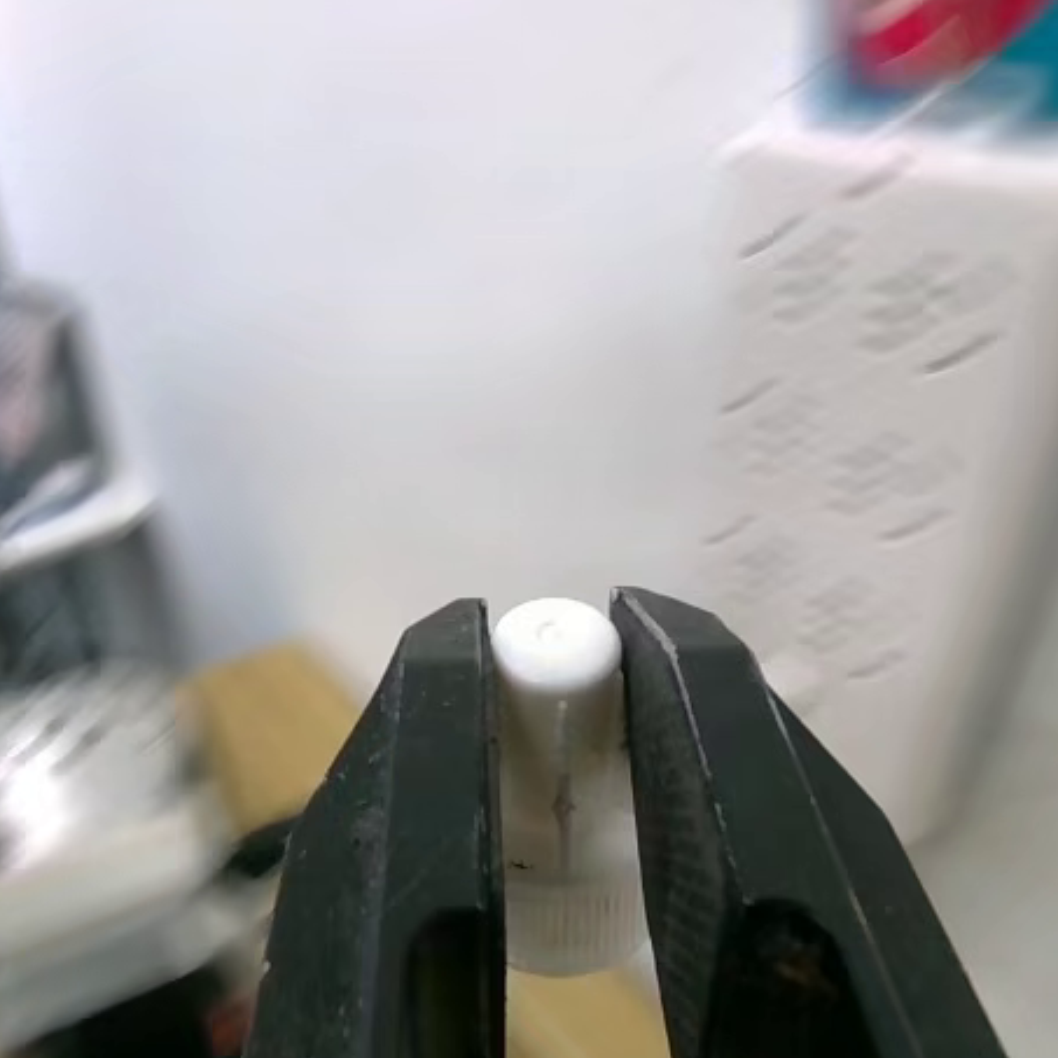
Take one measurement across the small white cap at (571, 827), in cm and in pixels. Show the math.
Physical span ≈ 4.3 cm
Endpoints: (560, 597), (579, 973)
Span in the image = √((579 − 560)² + (973 − 597)²) = 376 px
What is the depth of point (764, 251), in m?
0.195
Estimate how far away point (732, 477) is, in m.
0.228
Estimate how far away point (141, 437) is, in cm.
86.7
